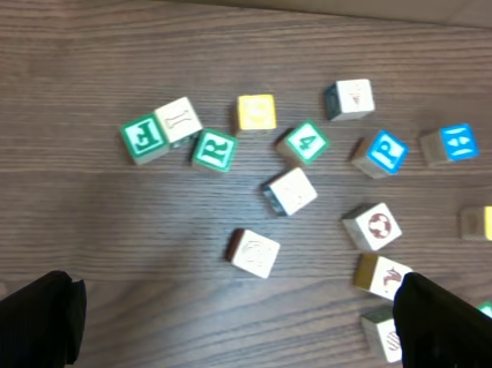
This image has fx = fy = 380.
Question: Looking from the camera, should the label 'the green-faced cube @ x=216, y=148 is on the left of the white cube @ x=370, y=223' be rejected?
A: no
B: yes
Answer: A

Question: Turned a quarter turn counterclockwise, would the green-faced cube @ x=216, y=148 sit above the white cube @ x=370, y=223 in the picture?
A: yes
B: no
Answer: B

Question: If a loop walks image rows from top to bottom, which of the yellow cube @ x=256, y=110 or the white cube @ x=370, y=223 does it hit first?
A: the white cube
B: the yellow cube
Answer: B

